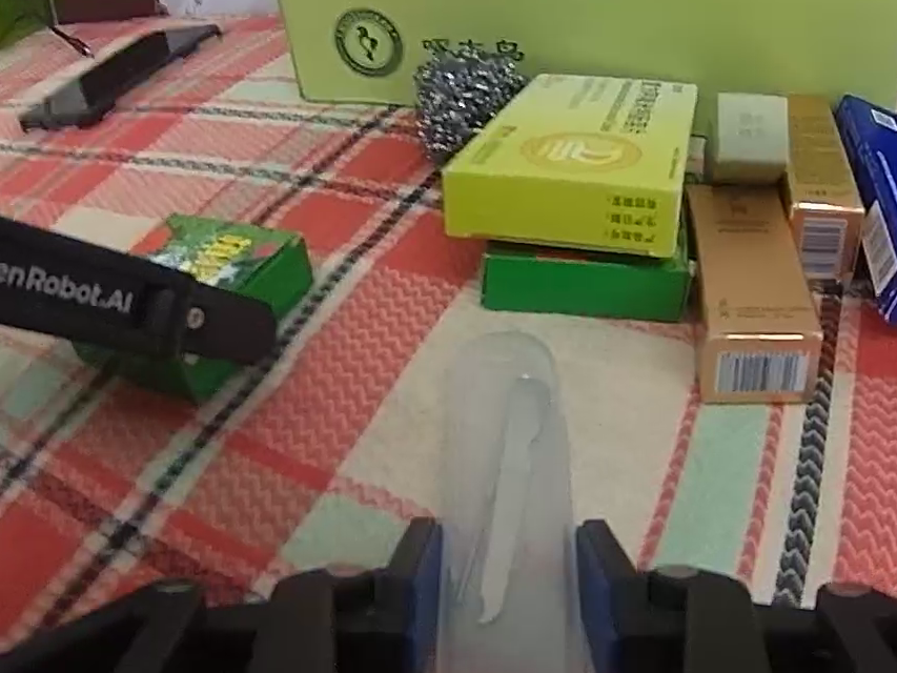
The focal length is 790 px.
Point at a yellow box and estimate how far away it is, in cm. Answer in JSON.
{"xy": [582, 162], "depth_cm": 21.8}
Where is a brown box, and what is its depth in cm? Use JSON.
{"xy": [762, 338], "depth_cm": 19.0}
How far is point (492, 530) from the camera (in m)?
0.139
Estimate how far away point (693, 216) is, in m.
0.235
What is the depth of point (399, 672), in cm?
9.3
